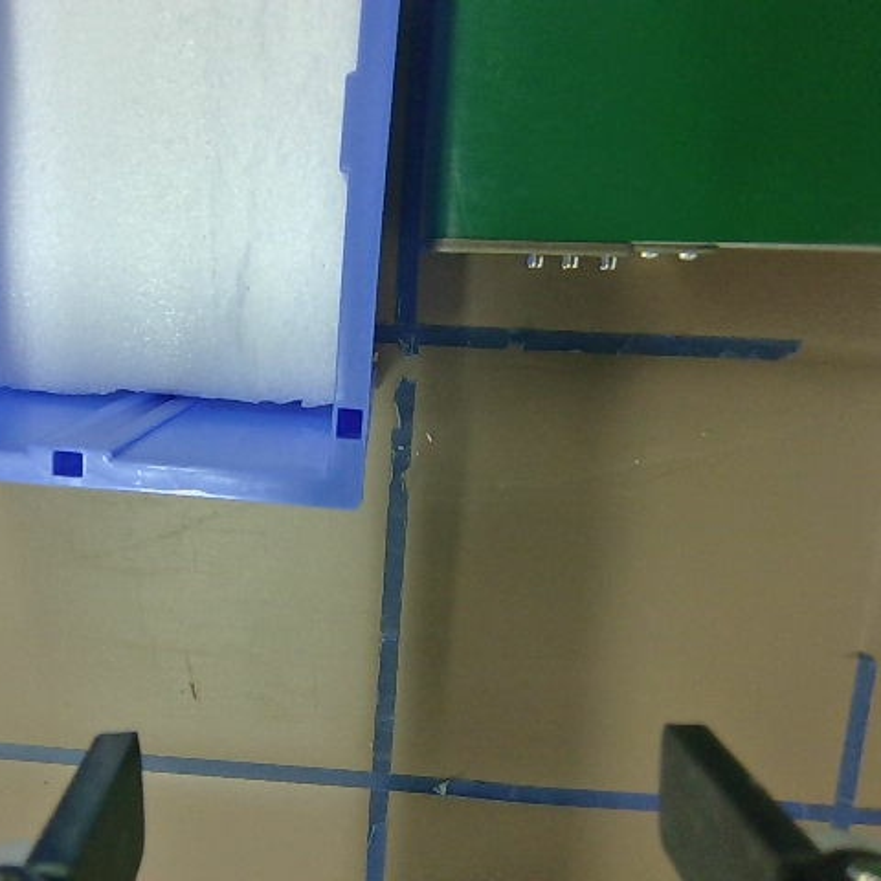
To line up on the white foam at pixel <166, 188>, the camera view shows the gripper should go up.
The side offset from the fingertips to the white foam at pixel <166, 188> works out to nine centimetres to the left.
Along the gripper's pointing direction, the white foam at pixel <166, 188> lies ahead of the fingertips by twenty-four centimetres.
